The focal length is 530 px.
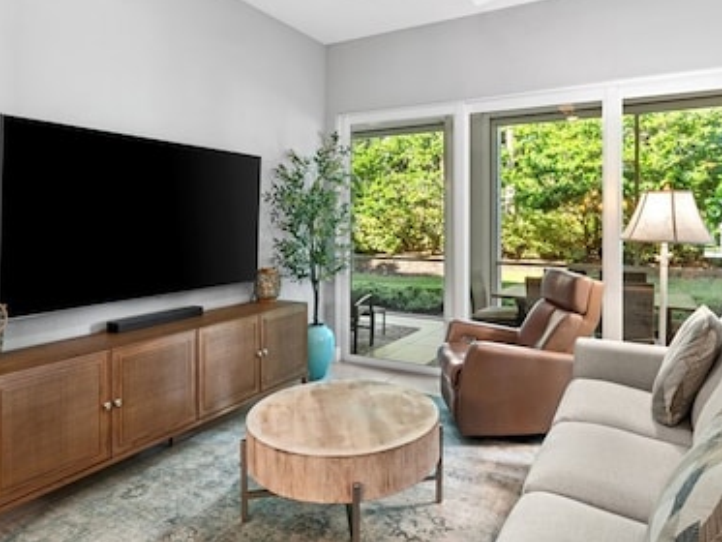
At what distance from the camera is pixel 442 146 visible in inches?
163

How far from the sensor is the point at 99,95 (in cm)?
286

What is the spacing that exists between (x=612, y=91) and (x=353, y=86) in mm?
2105

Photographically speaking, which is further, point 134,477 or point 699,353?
point 134,477

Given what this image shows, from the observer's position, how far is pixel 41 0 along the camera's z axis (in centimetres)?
256

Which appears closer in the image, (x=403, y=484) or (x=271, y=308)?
(x=403, y=484)

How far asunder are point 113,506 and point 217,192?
5.91ft

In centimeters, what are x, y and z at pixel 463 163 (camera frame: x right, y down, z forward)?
(82, -85, 404)

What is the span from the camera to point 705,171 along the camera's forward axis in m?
3.15

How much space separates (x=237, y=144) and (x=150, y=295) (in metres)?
1.26

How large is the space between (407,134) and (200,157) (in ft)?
5.75

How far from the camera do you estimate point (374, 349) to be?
15.3ft

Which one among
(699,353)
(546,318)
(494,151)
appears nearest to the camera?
(699,353)

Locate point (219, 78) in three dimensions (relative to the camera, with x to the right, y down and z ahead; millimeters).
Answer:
(-946, -1321, 3560)

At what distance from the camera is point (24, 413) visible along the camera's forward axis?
2.25 meters

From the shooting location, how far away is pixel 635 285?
347cm

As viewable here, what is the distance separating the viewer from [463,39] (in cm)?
386

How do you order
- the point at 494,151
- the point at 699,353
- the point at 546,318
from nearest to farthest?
the point at 699,353 < the point at 546,318 < the point at 494,151

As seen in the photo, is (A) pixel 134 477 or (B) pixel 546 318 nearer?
(A) pixel 134 477

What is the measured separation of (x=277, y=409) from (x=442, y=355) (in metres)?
1.28

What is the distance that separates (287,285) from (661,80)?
306 cm

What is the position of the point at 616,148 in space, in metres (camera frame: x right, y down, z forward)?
(1.74, -0.84, 3.40)

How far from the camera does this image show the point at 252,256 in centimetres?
380
